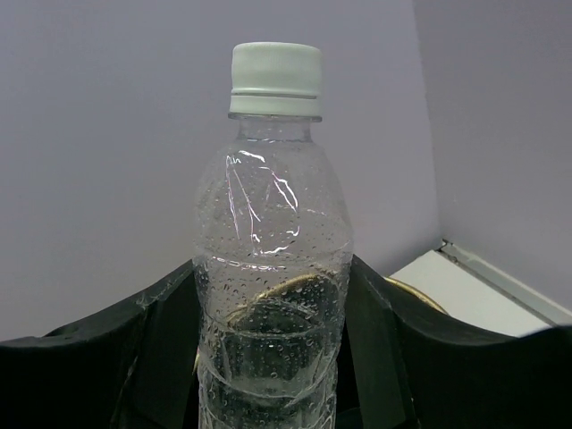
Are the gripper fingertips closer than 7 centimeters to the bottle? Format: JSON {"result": true}
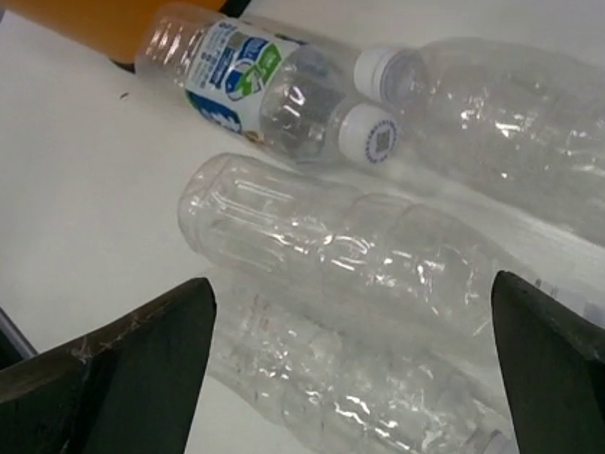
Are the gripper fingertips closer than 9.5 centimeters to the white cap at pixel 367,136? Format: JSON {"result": false}
